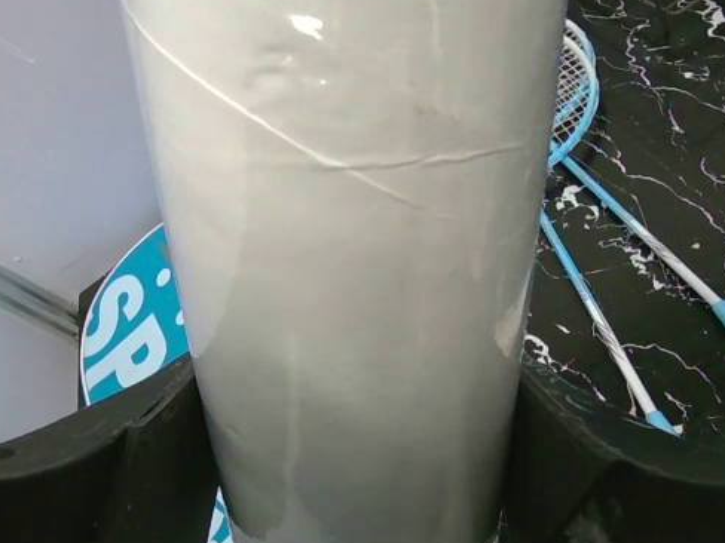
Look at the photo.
Prompt: Let me know the depth of the point at [363, 389]. Measure in mm. Digits only.
Response: 86

Prompt: Quick one: the point at [36, 382] or the point at [296, 512], which is farther out from the camera?
Response: point at [36, 382]

Prompt: How far does the camera sit from the point at [700, 135] (mm)? Digits only.
Response: 424

Prompt: Distance of the point at [363, 389] relative to the point at [531, 177] (mm)? Digits only.
Response: 39

